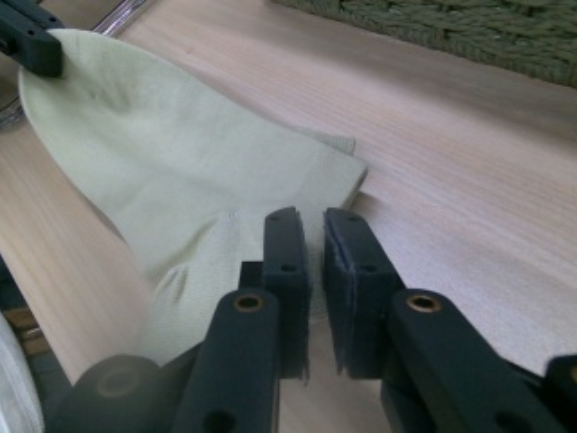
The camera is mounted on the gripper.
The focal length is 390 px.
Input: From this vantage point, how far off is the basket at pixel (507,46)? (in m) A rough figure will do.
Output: 0.15 metres.
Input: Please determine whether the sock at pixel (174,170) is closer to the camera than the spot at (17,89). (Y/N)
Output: Y
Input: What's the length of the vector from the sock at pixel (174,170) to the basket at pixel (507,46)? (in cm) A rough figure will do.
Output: I get 13 centimetres.
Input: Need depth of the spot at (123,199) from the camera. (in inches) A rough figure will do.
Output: The spot at (123,199) sits about 6 inches away.
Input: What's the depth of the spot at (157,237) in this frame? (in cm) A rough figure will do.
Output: The spot at (157,237) sits about 13 centimetres away.
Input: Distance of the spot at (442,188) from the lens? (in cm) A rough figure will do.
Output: The camera is 14 centimetres from the spot at (442,188).
